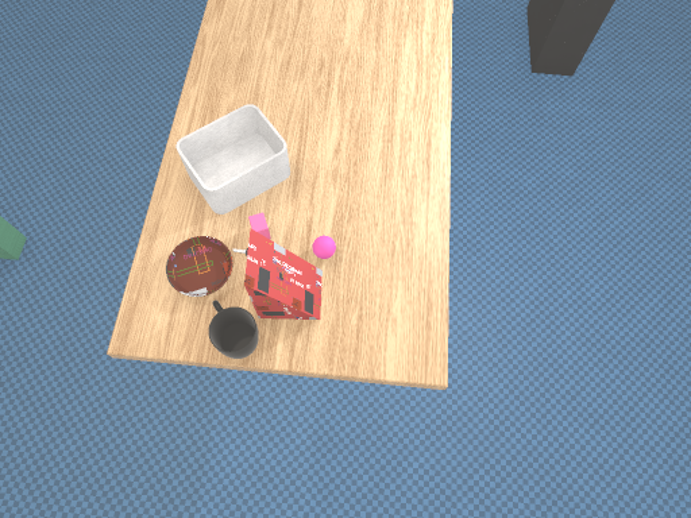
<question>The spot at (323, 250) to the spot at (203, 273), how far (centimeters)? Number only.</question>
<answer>20.6</answer>
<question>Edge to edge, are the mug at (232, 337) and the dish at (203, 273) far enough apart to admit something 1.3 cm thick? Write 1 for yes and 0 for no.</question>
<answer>1</answer>
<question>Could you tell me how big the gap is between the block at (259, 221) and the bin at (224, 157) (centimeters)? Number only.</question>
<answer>5.0</answer>
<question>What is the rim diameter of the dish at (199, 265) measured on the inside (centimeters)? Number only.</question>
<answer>10.5</answer>
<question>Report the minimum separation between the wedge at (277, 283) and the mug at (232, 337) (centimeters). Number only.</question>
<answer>1.1</answer>
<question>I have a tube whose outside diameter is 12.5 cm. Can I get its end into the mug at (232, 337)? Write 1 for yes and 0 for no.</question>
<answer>0</answer>
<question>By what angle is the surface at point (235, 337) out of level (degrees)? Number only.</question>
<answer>0</answer>
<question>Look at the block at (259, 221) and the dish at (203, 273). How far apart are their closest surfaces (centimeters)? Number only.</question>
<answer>4.7</answer>
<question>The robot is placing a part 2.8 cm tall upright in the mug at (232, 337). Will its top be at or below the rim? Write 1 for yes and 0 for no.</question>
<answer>1</answer>
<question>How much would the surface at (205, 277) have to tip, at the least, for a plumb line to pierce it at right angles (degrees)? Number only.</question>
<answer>0</answer>
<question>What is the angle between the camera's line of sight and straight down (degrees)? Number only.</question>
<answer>24</answer>
